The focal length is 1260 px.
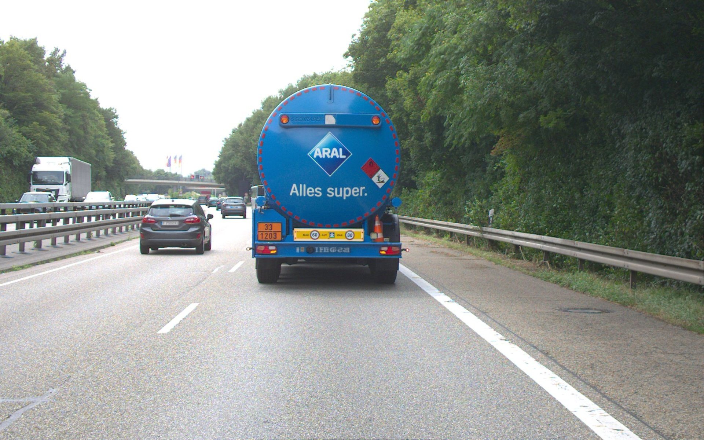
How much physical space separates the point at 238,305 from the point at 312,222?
2892mm

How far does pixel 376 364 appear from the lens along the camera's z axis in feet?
38.0

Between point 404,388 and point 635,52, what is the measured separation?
1694 centimetres

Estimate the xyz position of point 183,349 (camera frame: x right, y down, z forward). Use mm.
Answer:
(-1671, 1336, 12621)

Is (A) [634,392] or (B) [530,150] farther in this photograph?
(B) [530,150]

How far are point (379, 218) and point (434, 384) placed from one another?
10043 mm

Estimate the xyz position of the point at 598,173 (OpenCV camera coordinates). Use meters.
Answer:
(6.94, -1.16, 35.08)

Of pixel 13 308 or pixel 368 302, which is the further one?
pixel 368 302

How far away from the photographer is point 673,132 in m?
25.1

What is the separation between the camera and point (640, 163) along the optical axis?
89.5ft

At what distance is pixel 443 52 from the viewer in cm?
3770

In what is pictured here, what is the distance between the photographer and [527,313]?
55.4 ft

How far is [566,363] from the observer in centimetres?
1175

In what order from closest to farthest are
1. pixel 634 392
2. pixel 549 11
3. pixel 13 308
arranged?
pixel 634 392, pixel 13 308, pixel 549 11

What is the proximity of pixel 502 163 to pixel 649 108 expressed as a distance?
2420 cm

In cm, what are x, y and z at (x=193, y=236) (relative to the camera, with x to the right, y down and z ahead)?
(-398, 52, 3203)

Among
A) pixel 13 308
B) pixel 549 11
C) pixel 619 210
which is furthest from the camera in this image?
pixel 619 210

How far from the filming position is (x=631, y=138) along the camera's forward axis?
28.1m

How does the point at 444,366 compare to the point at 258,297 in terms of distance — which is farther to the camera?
the point at 258,297

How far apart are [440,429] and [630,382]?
9.18 feet

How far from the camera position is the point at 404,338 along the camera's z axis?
13693mm

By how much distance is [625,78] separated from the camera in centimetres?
2573

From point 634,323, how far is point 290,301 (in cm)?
521
